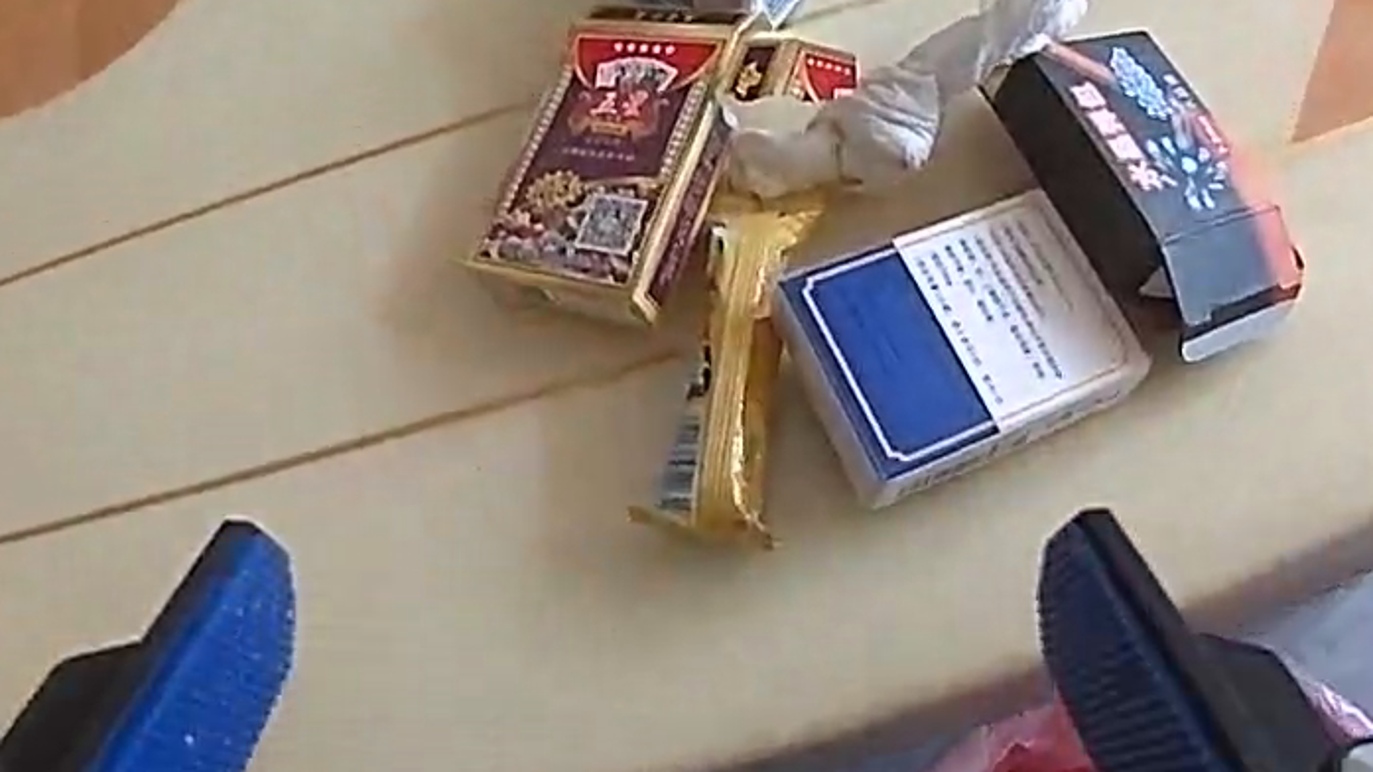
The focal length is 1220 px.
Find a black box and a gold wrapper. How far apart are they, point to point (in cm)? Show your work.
Black box: at (1119, 140), depth ~ 31.3 cm
Gold wrapper: at (714, 469), depth ~ 30.3 cm
Gap across the image ~ 13.9 cm
Depth gap = 31.3 - 30.3 = 1.0 cm
Straight-line distance = sqrt(gap across the image**2 + depth gap**2) = sqrt(13.9**2 + 1.0**2) = 13.9 cm
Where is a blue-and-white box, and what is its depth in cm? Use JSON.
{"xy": [976, 335], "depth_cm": 30.5}
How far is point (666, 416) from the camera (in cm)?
34.0
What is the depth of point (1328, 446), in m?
0.30
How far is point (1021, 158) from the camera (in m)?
0.36
